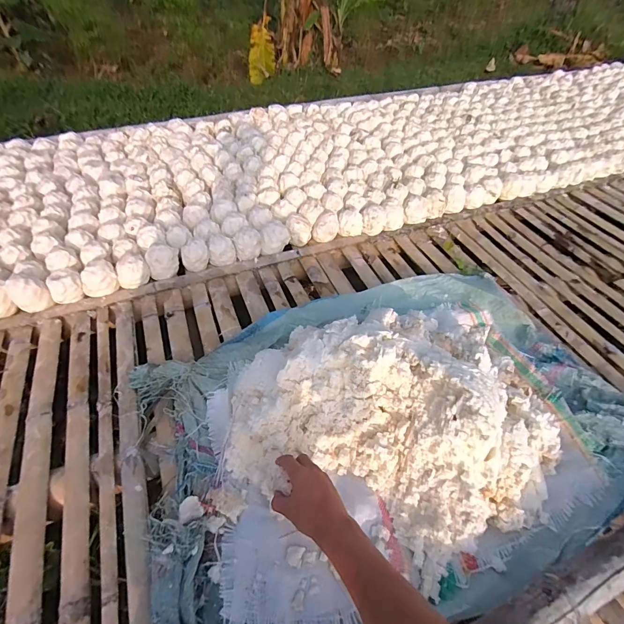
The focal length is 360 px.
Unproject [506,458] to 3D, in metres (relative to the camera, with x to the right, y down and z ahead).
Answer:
(0.323, 0.244, 0.601)

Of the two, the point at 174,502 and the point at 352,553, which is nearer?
the point at 352,553

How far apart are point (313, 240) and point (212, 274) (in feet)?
1.083

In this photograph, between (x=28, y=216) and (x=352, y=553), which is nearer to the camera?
(x=352, y=553)

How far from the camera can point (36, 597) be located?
1.734 feet

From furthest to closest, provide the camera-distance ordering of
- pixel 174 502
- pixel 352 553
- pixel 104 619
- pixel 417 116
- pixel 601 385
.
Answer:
pixel 417 116, pixel 601 385, pixel 174 502, pixel 104 619, pixel 352 553

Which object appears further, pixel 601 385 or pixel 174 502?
pixel 601 385

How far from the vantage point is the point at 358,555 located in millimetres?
425

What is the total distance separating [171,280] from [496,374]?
836 mm

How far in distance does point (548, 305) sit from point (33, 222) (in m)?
1.463

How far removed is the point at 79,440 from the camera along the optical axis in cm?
69.5

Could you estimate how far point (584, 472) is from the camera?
65.0 centimetres

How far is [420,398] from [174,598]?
1.581 ft

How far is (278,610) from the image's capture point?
52.4cm

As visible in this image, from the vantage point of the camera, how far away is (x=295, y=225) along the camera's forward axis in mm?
1088

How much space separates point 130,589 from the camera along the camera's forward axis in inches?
21.28

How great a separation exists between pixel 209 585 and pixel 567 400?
751 millimetres

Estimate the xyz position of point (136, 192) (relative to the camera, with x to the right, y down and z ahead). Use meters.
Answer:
(-0.561, -0.381, 1.156)

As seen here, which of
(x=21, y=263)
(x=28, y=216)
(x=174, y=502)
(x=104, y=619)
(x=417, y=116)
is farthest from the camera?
(x=417, y=116)

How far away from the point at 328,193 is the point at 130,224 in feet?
2.024

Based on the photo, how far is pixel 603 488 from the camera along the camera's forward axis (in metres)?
0.631

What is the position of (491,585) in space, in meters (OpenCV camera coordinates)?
(0.272, 0.415, 0.548)

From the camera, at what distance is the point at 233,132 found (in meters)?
1.484
